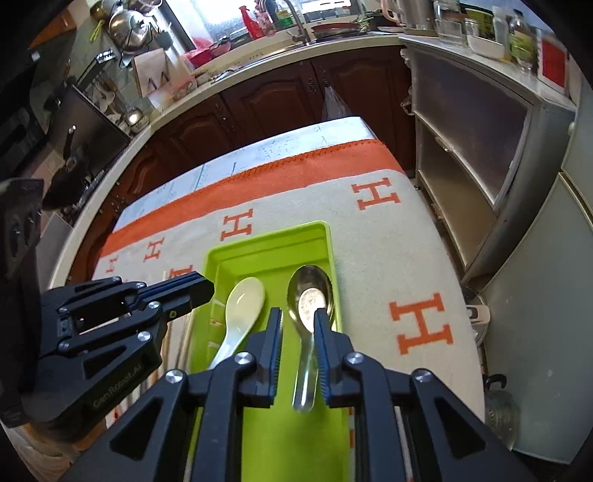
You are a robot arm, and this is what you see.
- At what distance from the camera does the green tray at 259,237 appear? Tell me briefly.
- Its depth is about 19.4 centimetres.
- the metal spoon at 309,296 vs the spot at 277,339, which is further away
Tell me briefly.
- Probably the metal spoon at 309,296.
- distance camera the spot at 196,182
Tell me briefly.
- Estimated at 40.5 centimetres.
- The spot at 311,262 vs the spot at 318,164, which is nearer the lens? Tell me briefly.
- The spot at 311,262 is the nearer one.
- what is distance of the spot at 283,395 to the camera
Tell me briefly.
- Approximately 15.9 centimetres.
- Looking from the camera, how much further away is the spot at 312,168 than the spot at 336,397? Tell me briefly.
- Looks like 22.9 centimetres.
